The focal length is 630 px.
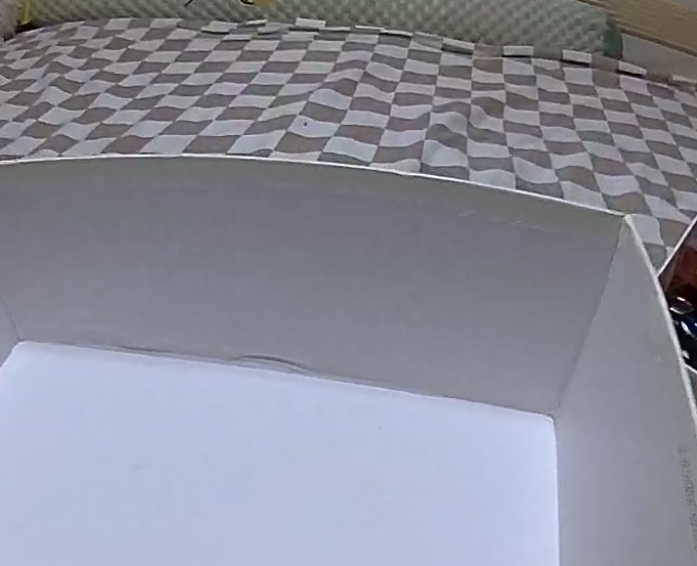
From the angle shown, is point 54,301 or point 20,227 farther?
point 54,301

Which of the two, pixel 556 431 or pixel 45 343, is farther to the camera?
pixel 45 343

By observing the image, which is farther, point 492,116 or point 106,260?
point 492,116

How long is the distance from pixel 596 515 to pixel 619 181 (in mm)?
389

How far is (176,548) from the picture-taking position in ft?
0.755

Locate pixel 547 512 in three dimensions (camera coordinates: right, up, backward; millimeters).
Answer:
(87, -96, -251)

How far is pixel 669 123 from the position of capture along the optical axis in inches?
26.29

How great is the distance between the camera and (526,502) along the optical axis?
0.255 m

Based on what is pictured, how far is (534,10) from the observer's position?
824mm

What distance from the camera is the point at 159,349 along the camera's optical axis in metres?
0.317

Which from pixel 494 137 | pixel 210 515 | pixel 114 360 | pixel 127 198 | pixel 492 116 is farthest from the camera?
pixel 492 116

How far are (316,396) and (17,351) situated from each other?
0.573 ft

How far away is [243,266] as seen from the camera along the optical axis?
27.7cm

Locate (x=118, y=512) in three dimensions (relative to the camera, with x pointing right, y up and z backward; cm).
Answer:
(-9.9, -9.3, -24.2)

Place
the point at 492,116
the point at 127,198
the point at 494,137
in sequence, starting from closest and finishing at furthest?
1. the point at 127,198
2. the point at 494,137
3. the point at 492,116

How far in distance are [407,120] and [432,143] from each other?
0.056 m

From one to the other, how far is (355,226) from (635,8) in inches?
35.60

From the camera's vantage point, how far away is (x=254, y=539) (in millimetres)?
235

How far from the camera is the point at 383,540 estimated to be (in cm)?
23.7

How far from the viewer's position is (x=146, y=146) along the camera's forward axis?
0.525m

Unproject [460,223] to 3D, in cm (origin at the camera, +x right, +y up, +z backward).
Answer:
(4.3, 2.4, -24.7)

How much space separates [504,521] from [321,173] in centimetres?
16.1
